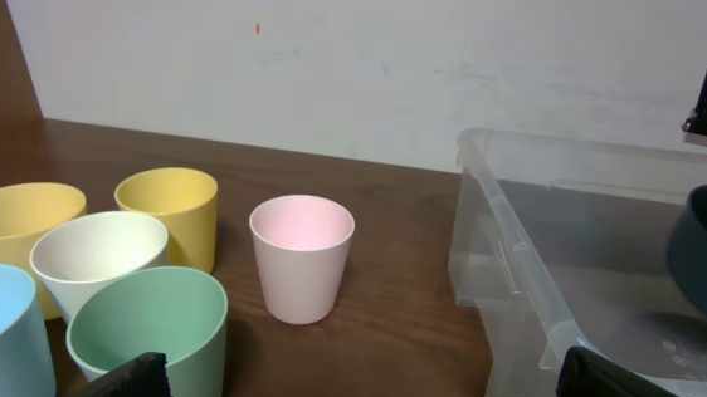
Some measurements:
Input: Would shifting the pink cup seen at (301, 225) a little to the left in the picture bring it closer to the green cup seen at (156, 312) there?
A: no B: yes
Output: B: yes
Input: Compared with panning left, does panning the camera right carry more or less chance of the green cup seen at (156, 312) blocking the middle of the view?
A: more B: less
Output: B: less
Input: Which side edge of the image, right or left, would the container seen at (570, 206) reach first if pushed sideways along the shortest route out?
A: right B: left
Output: A: right
Input: To separate the pink cup seen at (301, 225) from the yellow cup seen at (3, 219) by inserting the gripper between them, on which side of the yellow cup seen at (3, 219) does it enter in the image, right or left?
A: right B: left
Output: A: right
